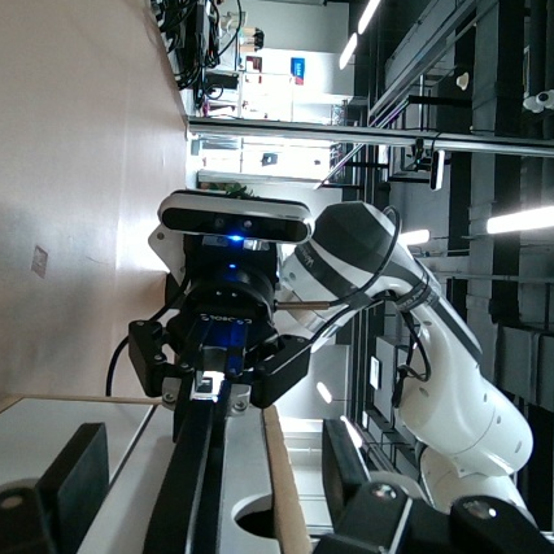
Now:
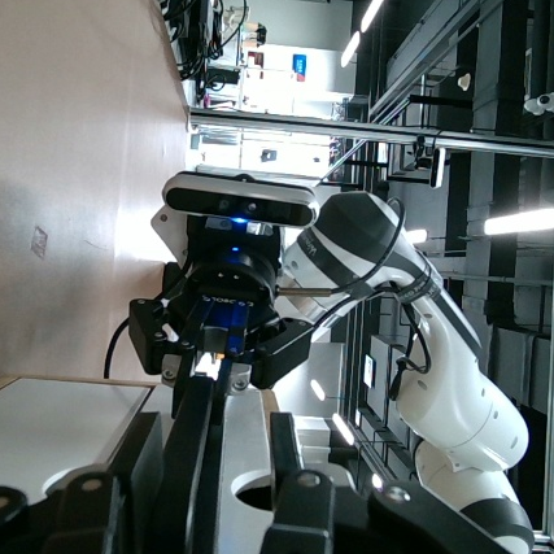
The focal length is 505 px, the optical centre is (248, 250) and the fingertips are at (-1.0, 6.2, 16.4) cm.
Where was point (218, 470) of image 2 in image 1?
[219, 495]
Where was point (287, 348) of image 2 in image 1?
[286, 366]
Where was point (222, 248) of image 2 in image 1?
[219, 265]
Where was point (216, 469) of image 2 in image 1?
[216, 494]
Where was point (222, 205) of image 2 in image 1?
[217, 223]
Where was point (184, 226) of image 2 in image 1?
[181, 244]
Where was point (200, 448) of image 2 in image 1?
[200, 472]
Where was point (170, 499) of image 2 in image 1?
[168, 528]
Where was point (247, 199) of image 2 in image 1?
[242, 216]
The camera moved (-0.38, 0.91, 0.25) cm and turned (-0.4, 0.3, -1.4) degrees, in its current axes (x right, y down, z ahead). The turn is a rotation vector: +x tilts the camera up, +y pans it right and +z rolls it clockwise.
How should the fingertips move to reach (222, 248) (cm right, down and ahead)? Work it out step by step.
In image 1: (219, 265)
Lens distortion: small
With the camera's turn undone = (219, 265) rotated by (0.4, -0.3, 1.4) degrees = (216, 261)
Shift in y = 261 - 248 = 13 px
Pixels from centre = 261 - 250 = 11 px
Depth = (focal length · move down - pixels from centre · move ahead) / shift = (505 · 0.91 - 11 · 0.25) / 13 = (459.55 - 2.75) / 13 = 456.8 / 13 = 35.1 cm
Right of the camera = (x - centre x) · depth / focal length = (222 - 248) · 35.1 / 505 = -1.8 cm
Down from the camera = (y - centre y) · depth / focal length = (248 - 250) · 35.1 / 505 = -0.1 cm
Offset = (right, down, depth) - fingertips = (-1.8, -0.1, 35.1) - (-1.0, 6.2, 16.4) = (-0.8, -6.3, 18.7) cm
Between the fingers? no
